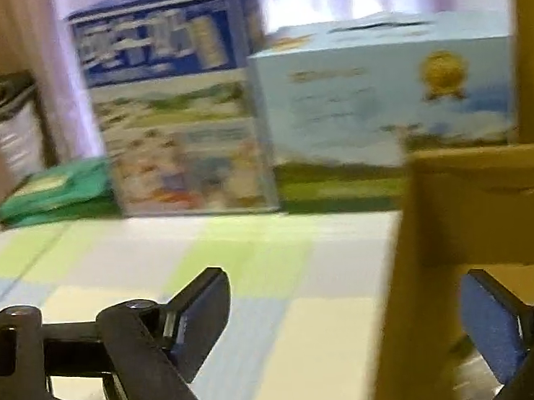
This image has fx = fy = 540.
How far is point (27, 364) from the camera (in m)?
0.065
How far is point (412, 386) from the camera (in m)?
0.381
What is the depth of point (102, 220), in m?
0.672
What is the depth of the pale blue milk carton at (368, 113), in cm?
57.5
